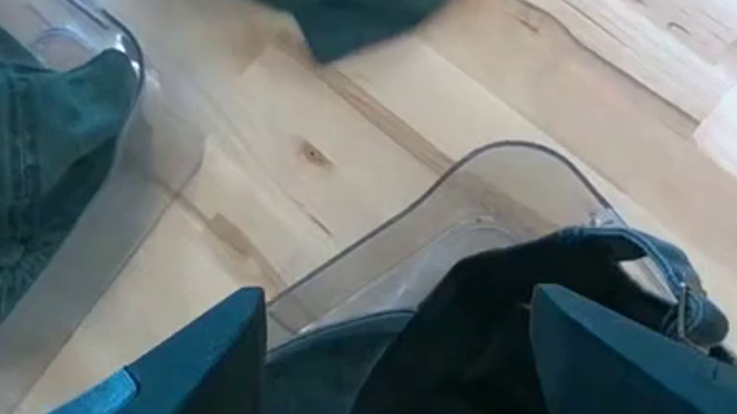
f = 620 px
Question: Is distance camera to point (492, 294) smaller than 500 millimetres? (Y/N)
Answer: Y

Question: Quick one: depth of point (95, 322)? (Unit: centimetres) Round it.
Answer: approximately 36 centimetres

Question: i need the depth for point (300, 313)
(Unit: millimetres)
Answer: approximately 352 millimetres

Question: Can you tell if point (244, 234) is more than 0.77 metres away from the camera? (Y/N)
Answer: N

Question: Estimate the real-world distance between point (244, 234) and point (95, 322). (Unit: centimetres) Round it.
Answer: approximately 10 centimetres

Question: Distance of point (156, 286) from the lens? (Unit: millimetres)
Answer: approximately 363 millimetres

